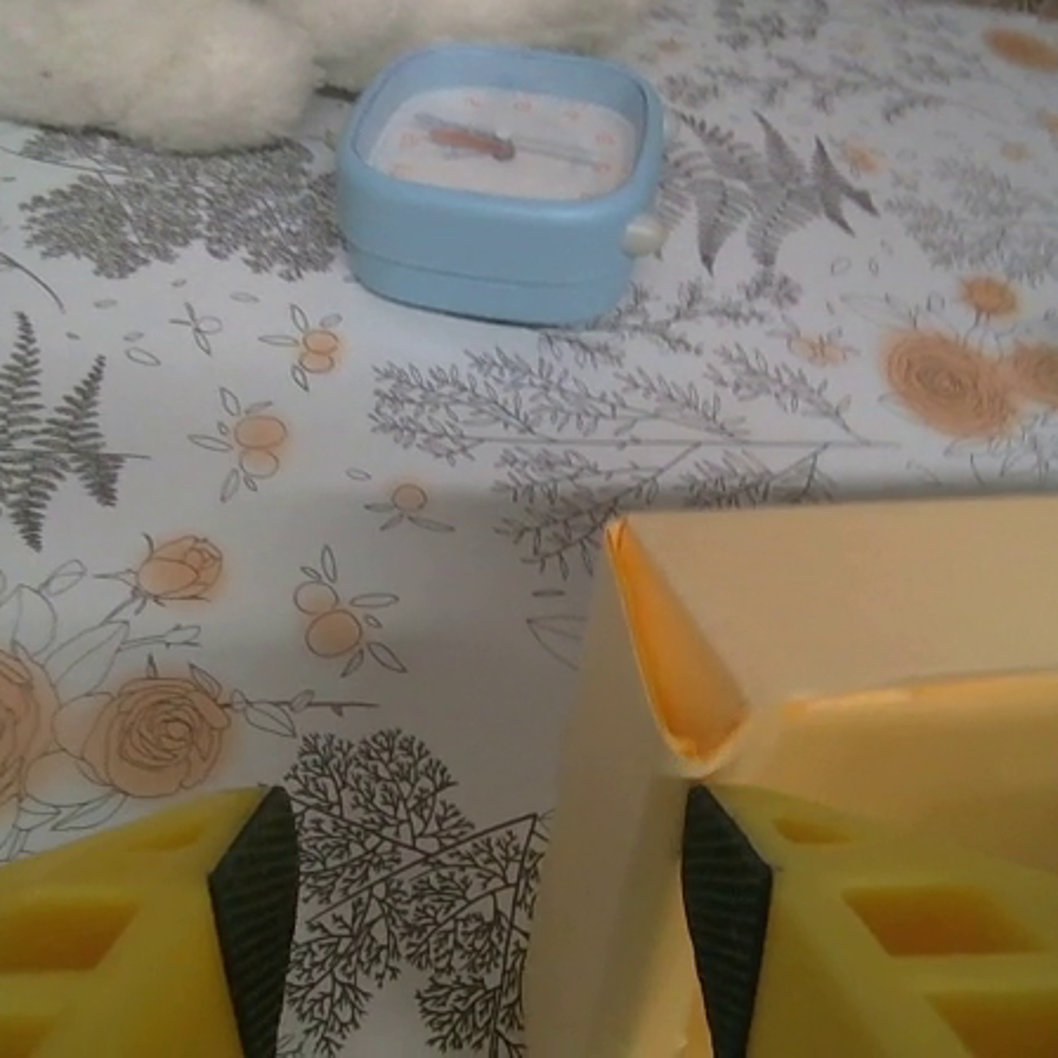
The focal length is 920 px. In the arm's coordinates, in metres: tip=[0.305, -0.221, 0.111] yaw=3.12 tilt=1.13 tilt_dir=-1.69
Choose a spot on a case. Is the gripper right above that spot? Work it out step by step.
Case: pixel (985, 598)
Going straight down, the gripper lands at: (394, 999)
Offset right in the picture ~ 0.059 m
Offset up in the picture ~ 0.026 m
Picture right, in the arm's axes = (cos(yaw), sin(yaw)) = (cos(3.12), sin(3.12)) = (-1.000, 0.022)
Picture up, in the arm's axes = (-sin(yaw), cos(yaw)) = (-0.022, -1.000)
Move = offset right * picture right + offset up * picture up = 0.059 * (-1.000, 0.022) + 0.026 * (-0.022, -1.000) = (-0.060, -0.025) m
Target = tip + move = (0.305, -0.221) + (-0.060, -0.025) = (0.245, -0.246) m
Length of the move = sqrt((-0.060)**2 + (-0.025)**2) = 0.065 m
Lined up (within 0.02 m)? 0.065 >= 0.02, so no
